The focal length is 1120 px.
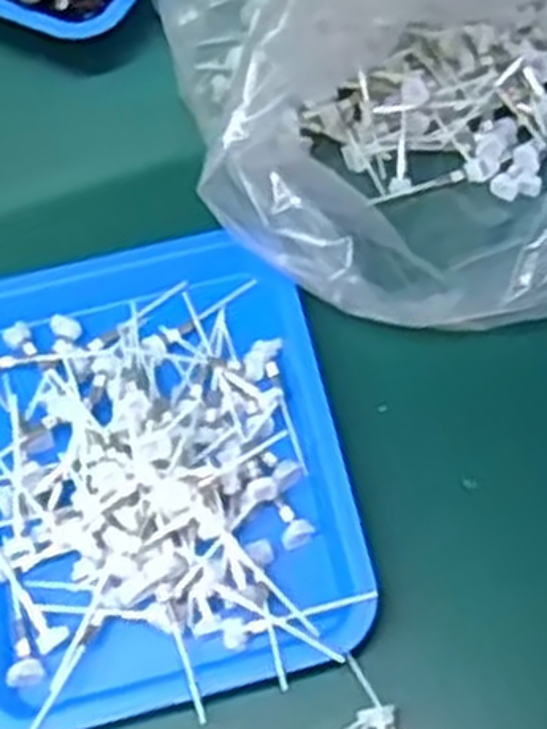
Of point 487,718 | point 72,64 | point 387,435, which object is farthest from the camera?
point 72,64

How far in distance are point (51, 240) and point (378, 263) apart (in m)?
0.26

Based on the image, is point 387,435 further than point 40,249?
No

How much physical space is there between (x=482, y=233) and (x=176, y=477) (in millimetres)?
261

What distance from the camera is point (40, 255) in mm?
822

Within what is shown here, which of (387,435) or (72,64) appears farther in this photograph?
(72,64)

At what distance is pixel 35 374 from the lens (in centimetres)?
72.9

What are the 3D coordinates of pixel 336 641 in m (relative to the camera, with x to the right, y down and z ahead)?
(0.035, 0.151, 0.613)

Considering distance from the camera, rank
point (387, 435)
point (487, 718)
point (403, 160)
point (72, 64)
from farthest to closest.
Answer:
point (72, 64)
point (403, 160)
point (387, 435)
point (487, 718)

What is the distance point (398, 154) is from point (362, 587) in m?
0.31

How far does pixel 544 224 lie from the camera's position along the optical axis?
718 mm

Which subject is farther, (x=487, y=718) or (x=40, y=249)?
(x=40, y=249)

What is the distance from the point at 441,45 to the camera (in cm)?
75.8

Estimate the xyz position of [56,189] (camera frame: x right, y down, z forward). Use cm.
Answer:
(-16.0, -13.1, 84.4)

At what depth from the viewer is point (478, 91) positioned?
0.76m

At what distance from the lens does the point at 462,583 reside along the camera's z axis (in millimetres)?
645

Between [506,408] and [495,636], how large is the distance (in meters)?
0.14

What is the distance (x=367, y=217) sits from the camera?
695 millimetres

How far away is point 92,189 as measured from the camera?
0.84m

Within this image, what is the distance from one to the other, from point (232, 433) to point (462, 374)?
15.0 cm

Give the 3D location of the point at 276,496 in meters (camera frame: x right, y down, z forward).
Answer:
(0.003, 0.077, 0.659)

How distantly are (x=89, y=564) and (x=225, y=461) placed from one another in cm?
9.6

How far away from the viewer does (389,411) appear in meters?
0.69
